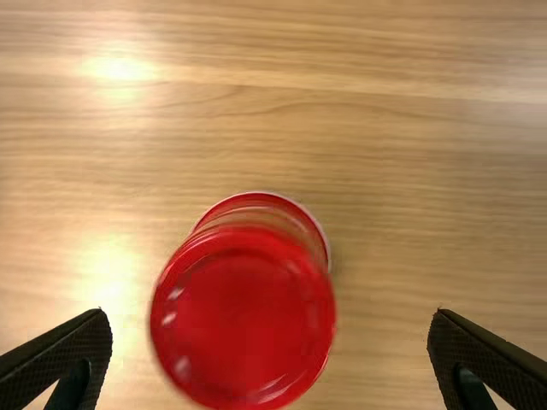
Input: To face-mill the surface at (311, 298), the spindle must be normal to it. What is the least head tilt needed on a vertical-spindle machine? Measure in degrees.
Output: 8
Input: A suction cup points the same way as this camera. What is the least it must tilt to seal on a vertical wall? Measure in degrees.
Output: 90
